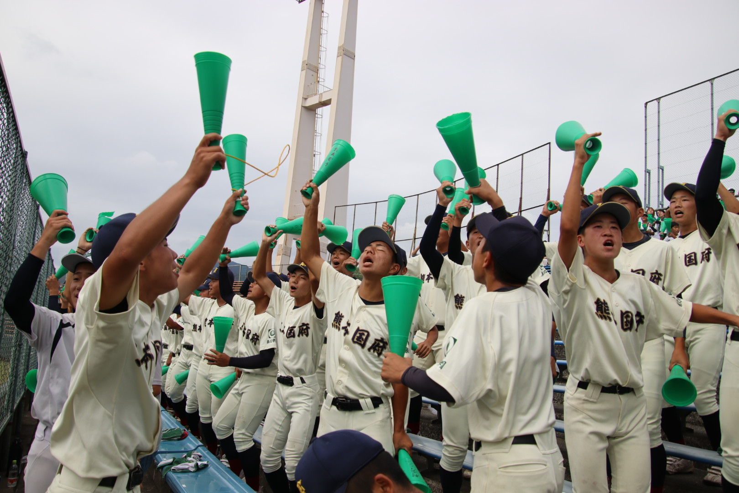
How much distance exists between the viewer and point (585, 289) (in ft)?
9.58

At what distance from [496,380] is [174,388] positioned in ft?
24.1

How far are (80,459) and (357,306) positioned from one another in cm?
220

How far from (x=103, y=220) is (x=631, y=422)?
198 inches

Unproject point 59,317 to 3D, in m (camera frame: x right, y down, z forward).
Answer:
(-2.18, 0.50, 3.29)

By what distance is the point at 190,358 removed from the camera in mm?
8141

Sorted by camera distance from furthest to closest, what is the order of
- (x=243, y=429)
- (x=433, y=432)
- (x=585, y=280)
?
(x=433, y=432) > (x=243, y=429) > (x=585, y=280)

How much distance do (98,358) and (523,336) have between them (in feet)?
6.05

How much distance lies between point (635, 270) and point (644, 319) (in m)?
1.10

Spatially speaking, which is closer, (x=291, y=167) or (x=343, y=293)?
(x=343, y=293)

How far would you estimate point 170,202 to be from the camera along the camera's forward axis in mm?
1651

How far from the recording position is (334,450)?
1.54m

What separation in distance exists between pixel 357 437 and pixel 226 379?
13.8 ft

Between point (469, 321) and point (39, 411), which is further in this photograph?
point (39, 411)

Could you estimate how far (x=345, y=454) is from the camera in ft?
4.98

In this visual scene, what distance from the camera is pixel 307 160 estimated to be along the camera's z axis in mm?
23234

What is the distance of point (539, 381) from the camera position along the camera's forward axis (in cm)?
216

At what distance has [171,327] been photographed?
8.68 m

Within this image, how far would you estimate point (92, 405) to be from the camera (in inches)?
80.5

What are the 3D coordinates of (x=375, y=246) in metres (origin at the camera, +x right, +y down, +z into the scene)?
(0.05, 0.00, 3.90)

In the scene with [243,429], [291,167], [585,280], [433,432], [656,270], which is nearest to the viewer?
[585,280]

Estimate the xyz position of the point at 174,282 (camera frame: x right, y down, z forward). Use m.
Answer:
(-0.96, 0.18, 2.29)

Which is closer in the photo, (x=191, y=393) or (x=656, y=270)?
(x=656, y=270)
